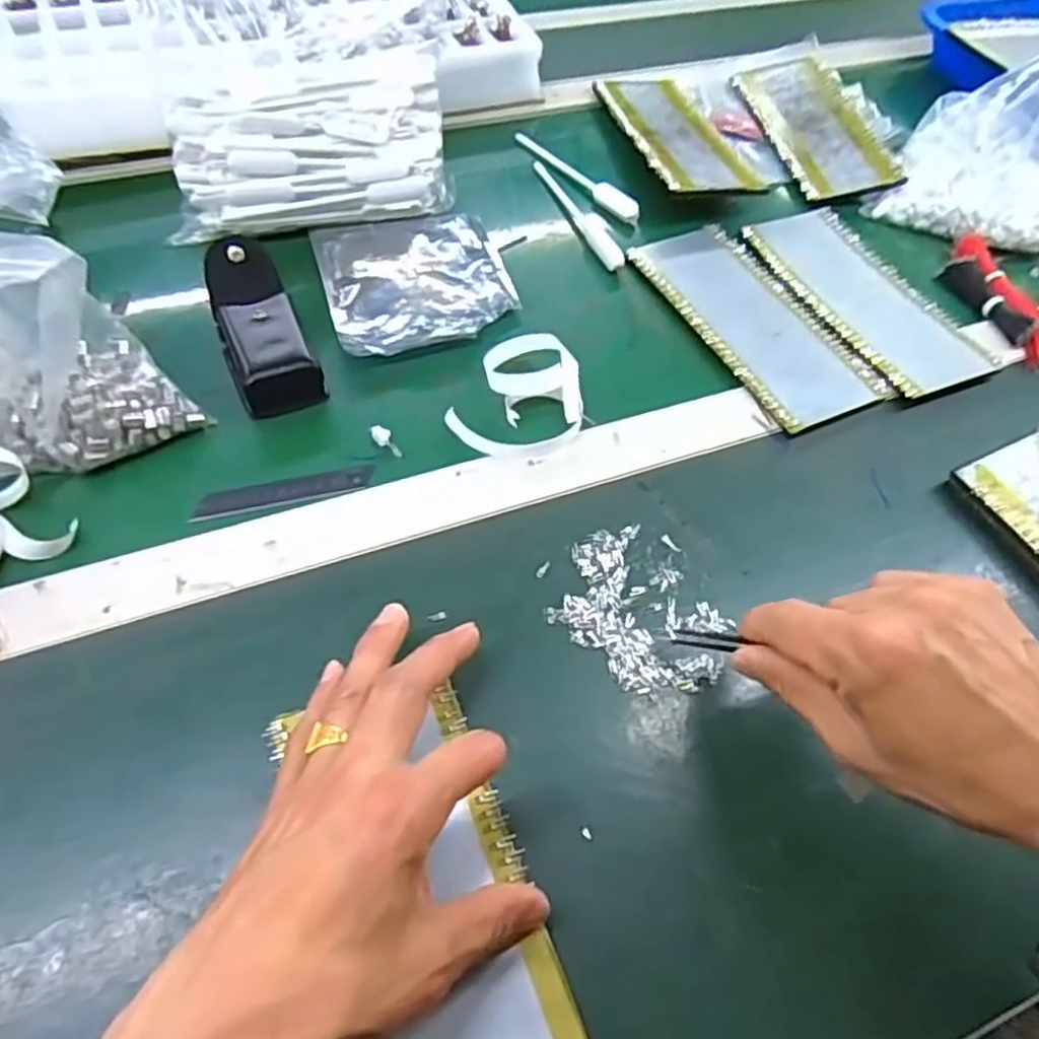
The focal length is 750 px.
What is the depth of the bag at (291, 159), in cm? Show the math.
Opposite edges: (172, 166), (443, 132)
True size ≈ 19.2 cm
Size in the image = √((443 − 172)² + (166 − 132)²) = 273 px
Depth = focal length × true size ÷ size in the image = 750 × 19.2 ÷ 273 = 52.7 cm
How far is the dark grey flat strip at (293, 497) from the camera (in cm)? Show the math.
Opposite edges: (194, 508), (372, 477)
True size ≈ 10.3 cm
Size in the image = √((372 − 194)² + (508 − 477)²) = 181 px
Depth = focal length × true size ÷ size in the image = 750 × 10.3 ÷ 181 = 42.7 cm
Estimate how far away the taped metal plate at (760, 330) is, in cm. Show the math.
Opposite edges: (663, 240), (840, 417)
True size ≈ 17.5 cm
Size in the image = √((840 − 663)² + (417 − 240)²) = 250 px
Depth = focal length × true size ÷ size in the image = 750 × 17.5 ÷ 250 = 52.5 cm
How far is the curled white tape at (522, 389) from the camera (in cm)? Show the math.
Opposite edges: (444, 414), (584, 414)
True size ≈ 8.6 cm
Size in the image = 584 − 444 = 140 px
Depth = focal length × true size ÷ size in the image = 750 × 8.6 ÷ 140 = 46.1 cm
